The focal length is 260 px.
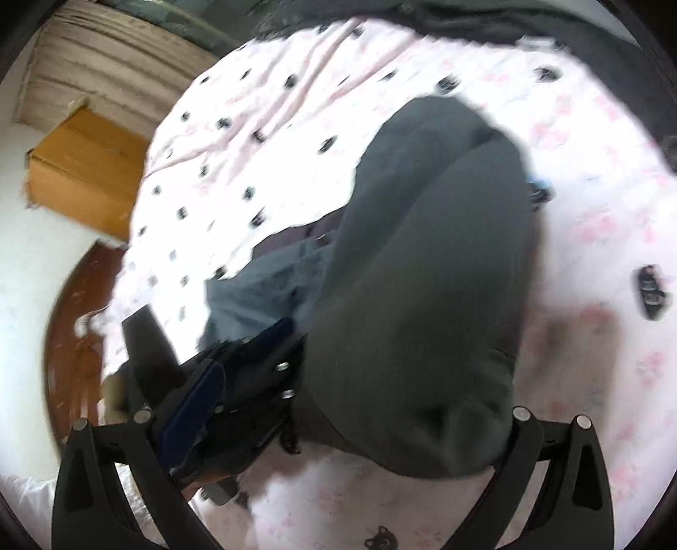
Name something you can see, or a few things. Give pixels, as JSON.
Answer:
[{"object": "garment", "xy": [423, 275]}]

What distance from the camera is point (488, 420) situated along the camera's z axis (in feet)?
0.22

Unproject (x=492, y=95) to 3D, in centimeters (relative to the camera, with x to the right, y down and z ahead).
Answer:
(13.8, -16.0, 14.8)

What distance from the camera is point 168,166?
1.666ft

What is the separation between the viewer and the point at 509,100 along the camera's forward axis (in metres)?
0.14

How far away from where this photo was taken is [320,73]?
34.3 cm

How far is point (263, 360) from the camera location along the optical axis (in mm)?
154

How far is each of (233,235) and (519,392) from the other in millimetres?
410

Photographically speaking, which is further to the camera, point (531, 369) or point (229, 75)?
point (229, 75)

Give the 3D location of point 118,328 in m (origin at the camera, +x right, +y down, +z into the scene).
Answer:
(-0.826, 0.182, 0.742)

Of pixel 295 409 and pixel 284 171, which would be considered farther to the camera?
pixel 284 171

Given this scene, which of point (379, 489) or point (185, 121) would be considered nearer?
point (379, 489)

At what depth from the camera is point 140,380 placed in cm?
9.3

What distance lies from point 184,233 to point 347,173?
496 millimetres

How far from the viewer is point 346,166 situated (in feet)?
0.82

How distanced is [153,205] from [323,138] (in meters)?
0.53

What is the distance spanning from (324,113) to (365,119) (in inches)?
4.20

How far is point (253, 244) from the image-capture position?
32.7cm
